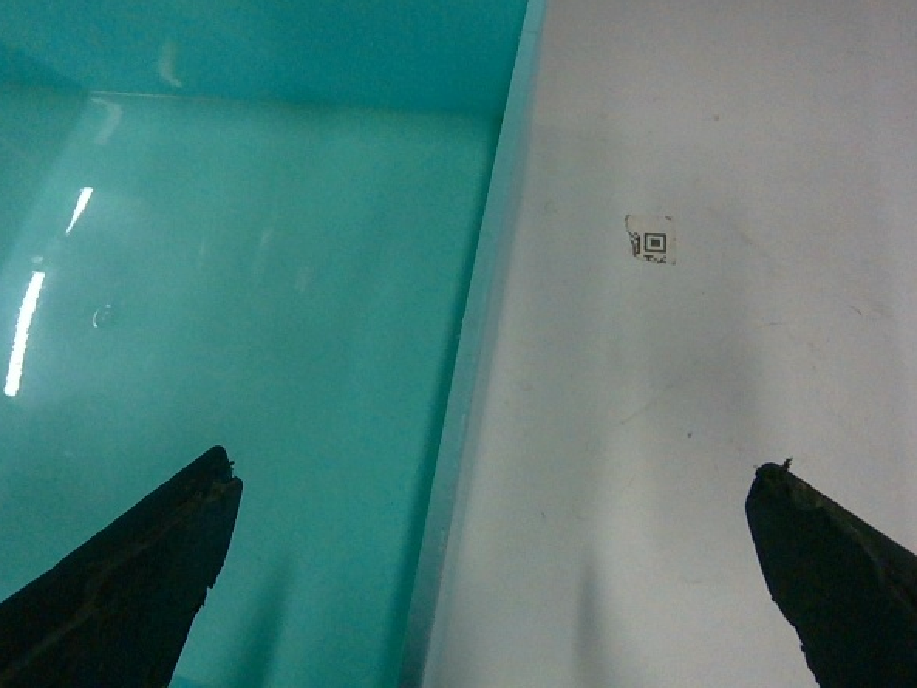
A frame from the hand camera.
Should a planner that only sees the right half of the picture be able to grasp the bin @ (238, 255)?
Options: yes | no

no

To put the small square marker @ (650, 241) dead centre, is aiming the camera a bit more to the right the correct fix?
Options: yes | no

yes

